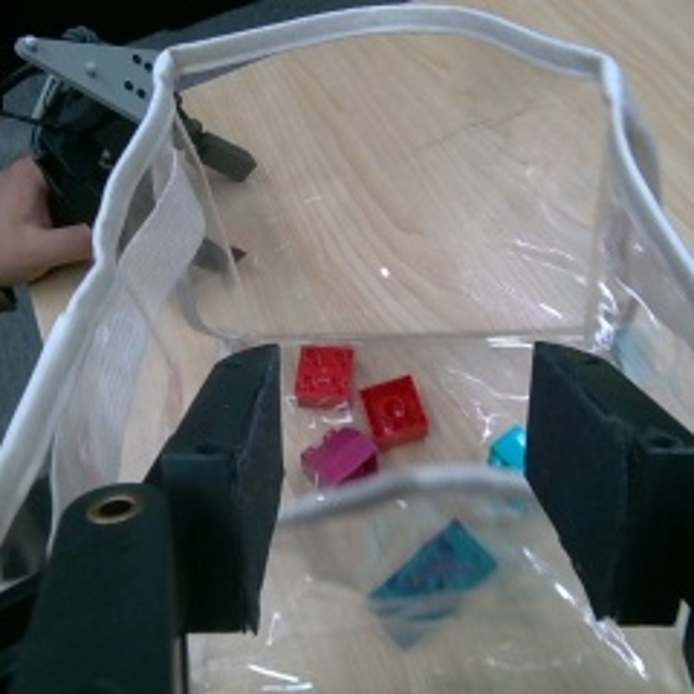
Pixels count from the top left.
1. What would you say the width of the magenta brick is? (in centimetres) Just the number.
4.1
